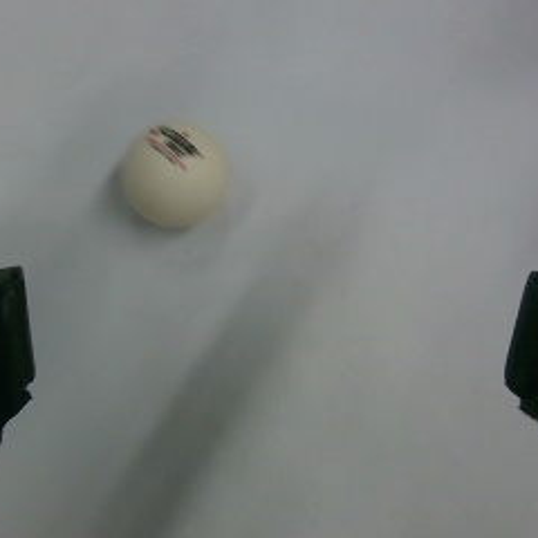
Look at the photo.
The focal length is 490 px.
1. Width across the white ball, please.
The white ball measures 3.8cm across.
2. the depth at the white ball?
The depth at the white ball is 16.7cm.
